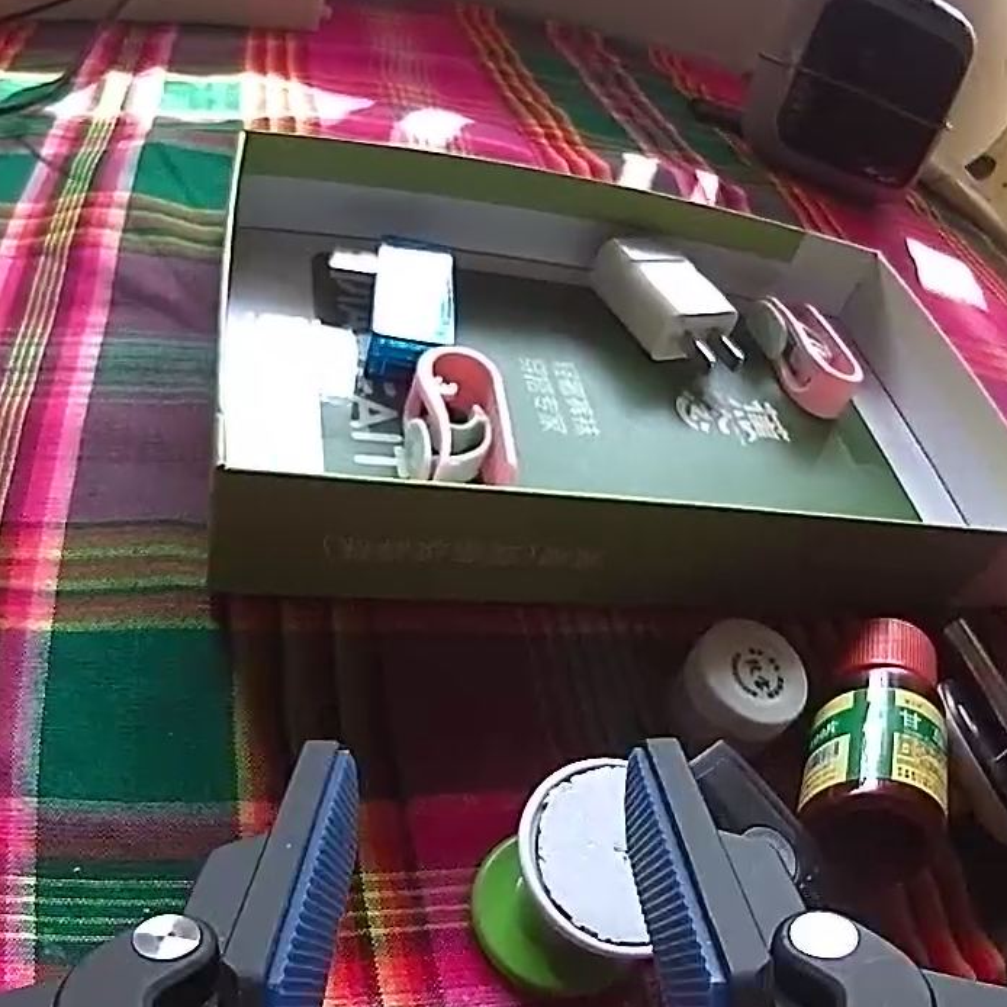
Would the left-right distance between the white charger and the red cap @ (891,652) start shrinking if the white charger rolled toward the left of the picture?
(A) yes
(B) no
B

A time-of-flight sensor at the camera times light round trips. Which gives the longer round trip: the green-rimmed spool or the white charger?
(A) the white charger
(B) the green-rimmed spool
A

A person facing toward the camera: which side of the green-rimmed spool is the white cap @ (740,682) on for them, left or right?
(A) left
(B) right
A

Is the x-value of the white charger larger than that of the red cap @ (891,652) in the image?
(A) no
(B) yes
A

